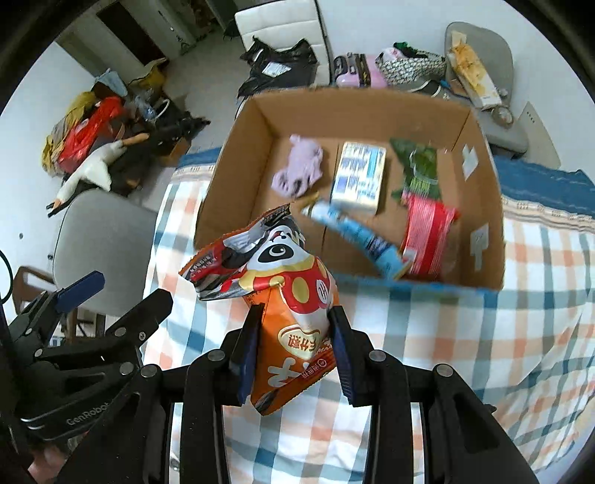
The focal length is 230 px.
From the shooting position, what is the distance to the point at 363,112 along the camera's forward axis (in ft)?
0.919

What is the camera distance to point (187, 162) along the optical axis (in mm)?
439

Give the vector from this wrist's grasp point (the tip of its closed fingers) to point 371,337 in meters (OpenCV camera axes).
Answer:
(0.093, 0.068, 0.134)

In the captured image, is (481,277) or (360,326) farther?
(360,326)

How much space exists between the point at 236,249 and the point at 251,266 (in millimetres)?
14

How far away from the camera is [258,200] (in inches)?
13.80

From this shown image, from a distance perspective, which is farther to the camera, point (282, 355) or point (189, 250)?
point (189, 250)

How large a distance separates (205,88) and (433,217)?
2.511m

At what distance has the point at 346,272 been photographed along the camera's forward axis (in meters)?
0.291

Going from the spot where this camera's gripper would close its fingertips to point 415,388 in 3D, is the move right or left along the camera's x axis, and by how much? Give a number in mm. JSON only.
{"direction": "right", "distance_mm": 40}

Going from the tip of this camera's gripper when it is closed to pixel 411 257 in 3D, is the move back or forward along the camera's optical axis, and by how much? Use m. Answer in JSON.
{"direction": "forward", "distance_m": 0.110}

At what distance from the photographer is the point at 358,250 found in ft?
0.967

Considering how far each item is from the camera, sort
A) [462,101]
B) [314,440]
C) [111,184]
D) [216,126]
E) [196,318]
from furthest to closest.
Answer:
[216,126]
[111,184]
[462,101]
[196,318]
[314,440]

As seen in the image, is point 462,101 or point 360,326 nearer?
point 360,326

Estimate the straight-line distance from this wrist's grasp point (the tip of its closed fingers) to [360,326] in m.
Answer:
0.171

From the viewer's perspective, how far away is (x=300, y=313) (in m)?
0.098

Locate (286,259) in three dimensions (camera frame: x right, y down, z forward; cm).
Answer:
(-0.4, 0.3, 11.1)

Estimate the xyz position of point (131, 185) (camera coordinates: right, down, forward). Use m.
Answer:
(-1.331, -0.544, 1.451)

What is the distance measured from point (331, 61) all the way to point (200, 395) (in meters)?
1.222

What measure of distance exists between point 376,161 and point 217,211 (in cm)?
21.5

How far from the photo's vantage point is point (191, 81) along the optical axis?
76.42 inches

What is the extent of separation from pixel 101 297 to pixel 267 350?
29.22 inches

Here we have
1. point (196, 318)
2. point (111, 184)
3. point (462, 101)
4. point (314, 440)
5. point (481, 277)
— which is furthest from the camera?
point (111, 184)

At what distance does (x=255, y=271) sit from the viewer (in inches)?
4.35

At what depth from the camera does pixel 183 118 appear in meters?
1.353

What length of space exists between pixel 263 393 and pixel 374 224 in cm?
25.7

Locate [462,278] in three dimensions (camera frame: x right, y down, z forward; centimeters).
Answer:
(21.7, 3.3, 24.2)
